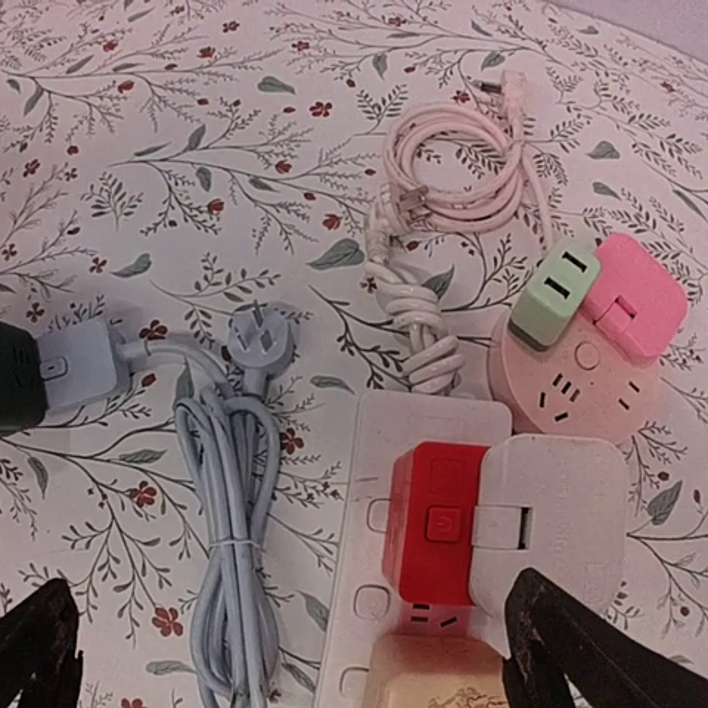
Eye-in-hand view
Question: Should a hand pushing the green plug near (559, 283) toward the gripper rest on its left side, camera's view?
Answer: No.

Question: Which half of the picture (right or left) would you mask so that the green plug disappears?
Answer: Right.

